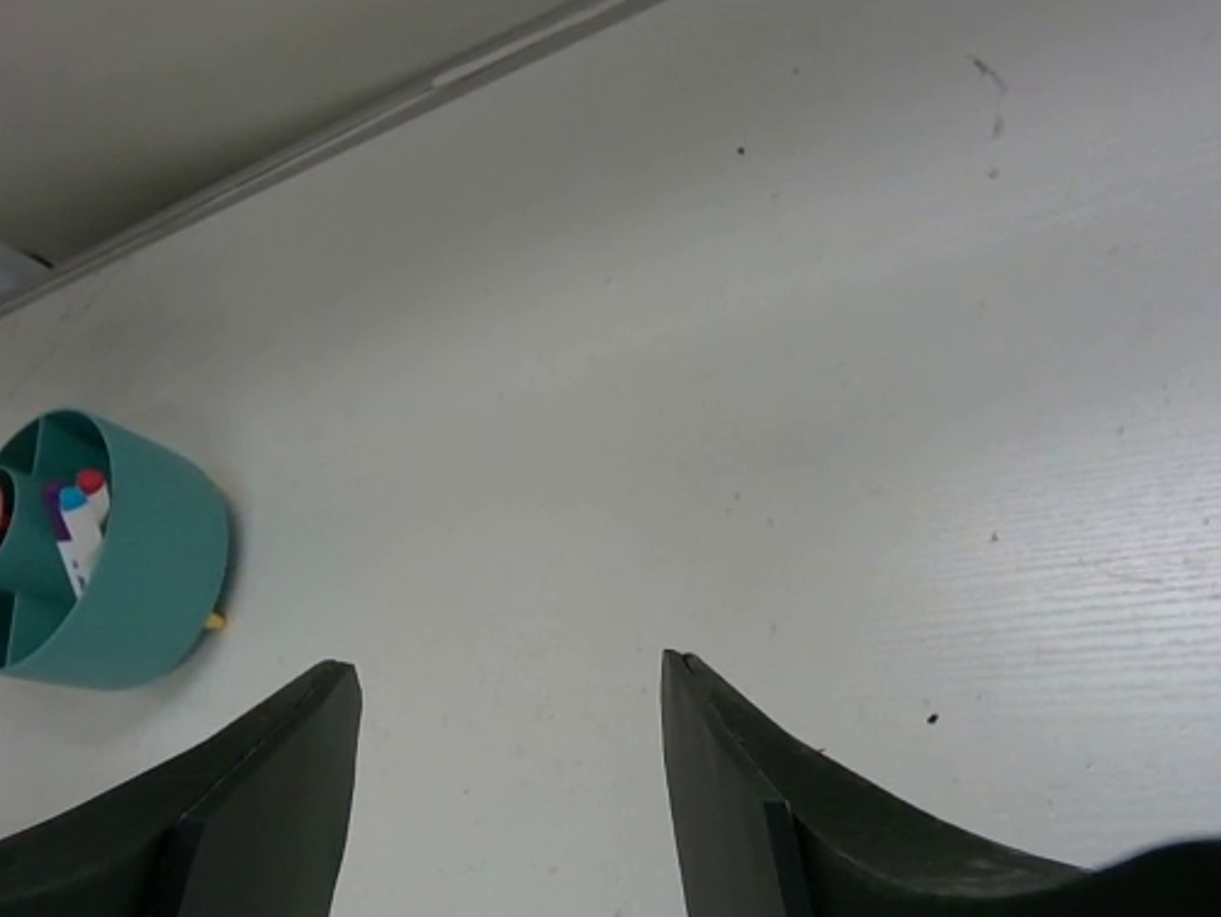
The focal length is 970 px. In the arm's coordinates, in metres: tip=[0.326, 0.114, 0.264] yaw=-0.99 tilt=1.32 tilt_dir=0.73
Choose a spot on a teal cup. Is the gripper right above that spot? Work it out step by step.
Teal cup: pixel (144, 606)
Where the gripper would land: (887, 832)
Offset right in the image ≈ -0.330 m
Offset up in the image ≈ 0.128 m
Image right, in the arm's axes = (cos(yaw), sin(yaw)) = (cos(-0.99), sin(-0.99)) = (0.549, -0.836)
Image up, in the arm's axes = (-sin(yaw), cos(yaw)) = (0.836, 0.549)
Move = offset right × image right + offset up × image up = -0.330 × (0.549, -0.836) + 0.128 × (0.836, 0.549) = (-0.074, 0.346) m
New position = tip + move = (0.326, 0.114) + (-0.074, 0.346) = (0.252, 0.460) m
Distance to move = √((-0.074)² + 0.346²) = 0.354 m
Lined up (within 0.02 m)? 0.354 ≥ 0.02, so no
